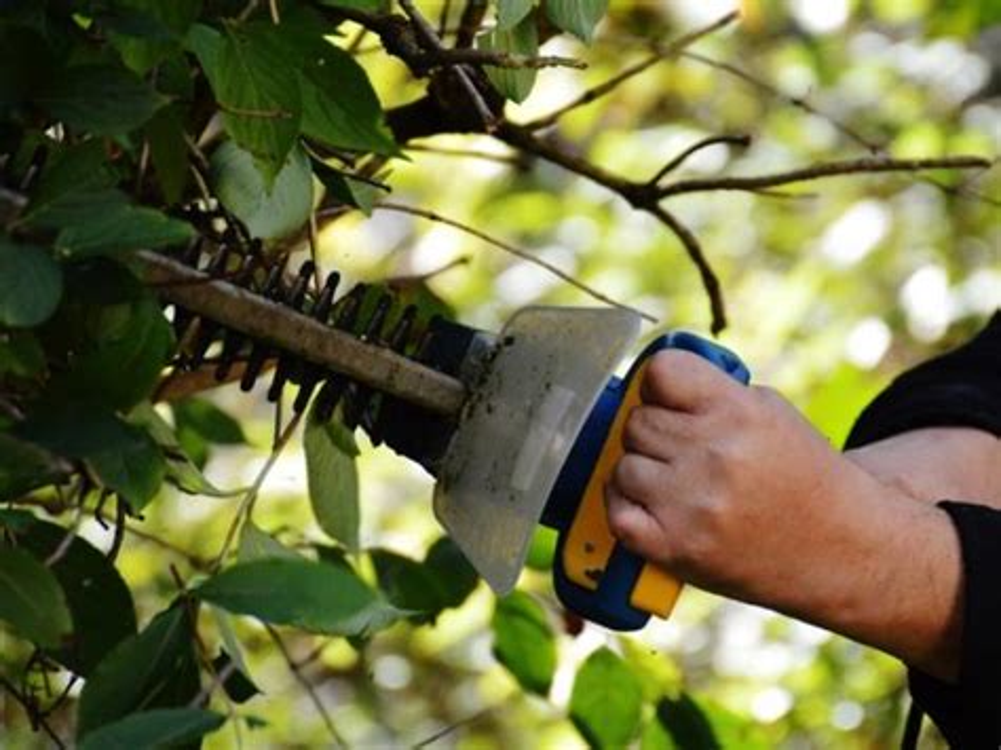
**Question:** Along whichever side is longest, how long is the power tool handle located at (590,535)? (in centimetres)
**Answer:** 16 centimeters.

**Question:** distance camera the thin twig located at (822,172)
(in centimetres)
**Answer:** Roughly 235 centimeters from the viewpoint.

